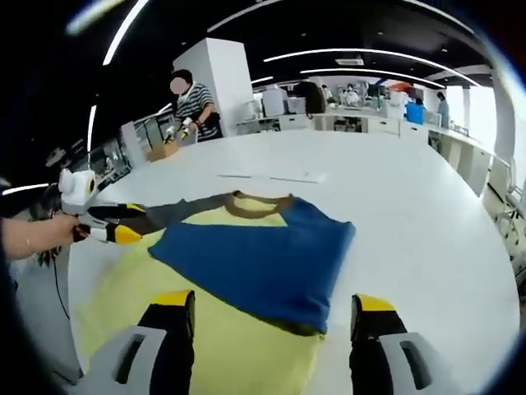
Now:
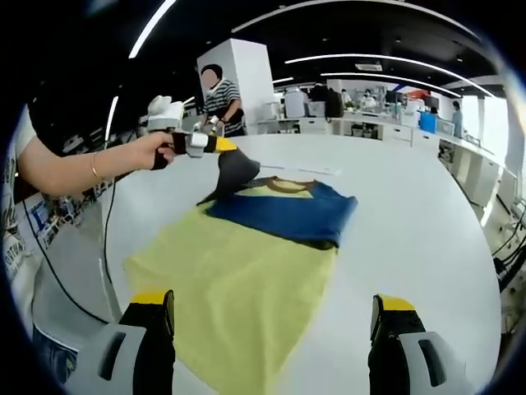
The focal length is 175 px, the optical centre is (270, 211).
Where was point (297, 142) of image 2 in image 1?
[272, 143]
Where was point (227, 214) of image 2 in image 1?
[167, 256]
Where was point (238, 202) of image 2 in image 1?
[183, 236]
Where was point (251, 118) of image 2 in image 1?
[230, 119]
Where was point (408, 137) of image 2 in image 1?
[395, 129]
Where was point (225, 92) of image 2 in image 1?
[198, 96]
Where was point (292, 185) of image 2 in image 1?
[257, 205]
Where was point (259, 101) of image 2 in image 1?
[237, 102]
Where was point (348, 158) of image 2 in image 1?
[334, 158]
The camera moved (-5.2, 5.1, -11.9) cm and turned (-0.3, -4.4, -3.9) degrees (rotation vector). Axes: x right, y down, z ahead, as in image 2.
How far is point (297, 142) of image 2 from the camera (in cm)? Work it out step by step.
Match in image 1: (272, 143)
Lens distortion: small
With the camera's turn undone = (272, 143) rotated by (0.3, 4.4, 3.9) degrees = (290, 142)
Shift in x = 290 − 297 = -7 px, too small to triangulate
Depth ≈ 82.5 cm
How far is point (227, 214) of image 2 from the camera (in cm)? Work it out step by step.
Match in image 1: (167, 256)
Lens distortion: too large to triangulate
Depth ≈ 35.6 cm
